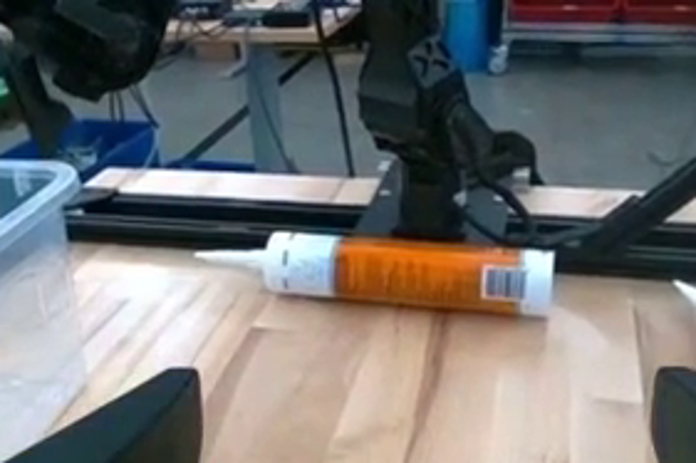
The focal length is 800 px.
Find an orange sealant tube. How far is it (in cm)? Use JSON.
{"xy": [372, 271], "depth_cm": 60.6}
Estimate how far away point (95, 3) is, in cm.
38.3
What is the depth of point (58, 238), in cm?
48.4
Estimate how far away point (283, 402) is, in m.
0.521
